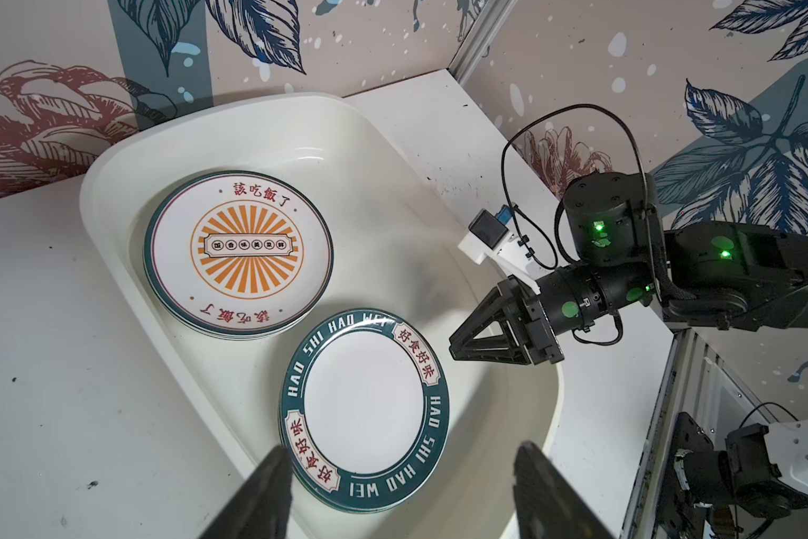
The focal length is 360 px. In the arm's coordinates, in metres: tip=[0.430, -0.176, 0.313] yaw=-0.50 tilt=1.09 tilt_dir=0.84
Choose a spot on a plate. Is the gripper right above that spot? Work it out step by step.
Plate: pixel (364, 411)
Where the gripper would land: (266, 494)
Gap right in the image ~ 0.087 m
Gap up in the image ~ 0.072 m
Image right, in the arm's axes = (cos(yaw), sin(yaw)) = (cos(-0.50), sin(-0.50)) = (0.878, -0.479)
Image up, in the arm's axes = (-sin(yaw), cos(yaw)) = (0.479, 0.878)
Move = gap right * image right + gap up * image up = 0.087 * (0.878, -0.479) + 0.072 * (0.479, 0.878) = (0.111, 0.022) m
Goal = tip + move = (0.430, -0.176) + (0.111, 0.022) = (0.541, -0.154) m
Distance to move = sqrt(0.111**2 + 0.022**2) = 0.113 m
Lined up (within 0.02 m)? 0.113 >= 0.02, so no
